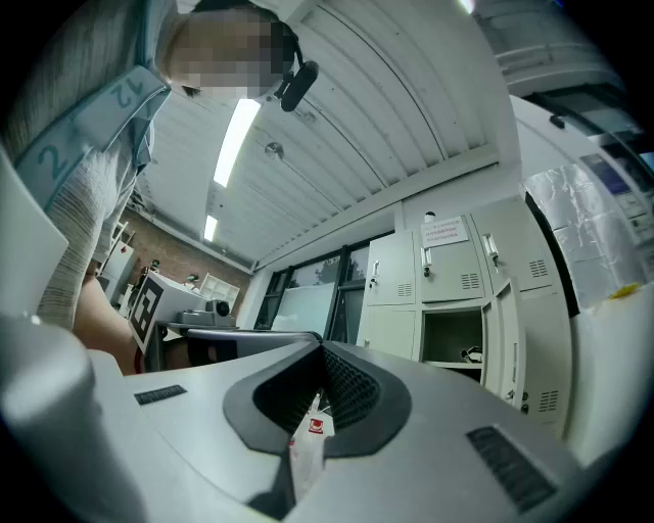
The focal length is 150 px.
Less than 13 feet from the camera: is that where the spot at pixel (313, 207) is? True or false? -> True.
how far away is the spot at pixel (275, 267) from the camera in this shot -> 12.7 feet.
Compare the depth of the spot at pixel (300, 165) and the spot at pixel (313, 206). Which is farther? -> The spot at pixel (313, 206).
